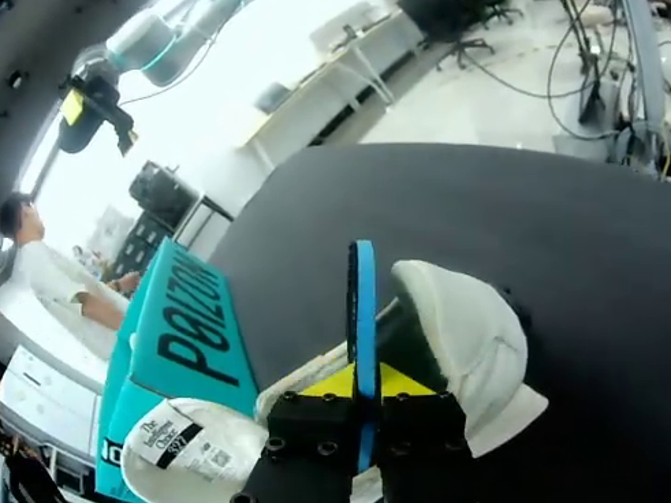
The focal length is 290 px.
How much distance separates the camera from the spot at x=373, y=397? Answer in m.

0.10m

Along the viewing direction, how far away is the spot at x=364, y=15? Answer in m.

2.66m

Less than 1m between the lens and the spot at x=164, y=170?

Nope

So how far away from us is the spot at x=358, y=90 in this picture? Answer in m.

3.03m

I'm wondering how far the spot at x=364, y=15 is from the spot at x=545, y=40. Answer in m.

2.13m

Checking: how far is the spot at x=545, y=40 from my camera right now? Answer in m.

1.57m

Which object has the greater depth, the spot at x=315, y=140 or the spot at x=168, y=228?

The spot at x=315, y=140

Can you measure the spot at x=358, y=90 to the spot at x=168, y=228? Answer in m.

2.54m

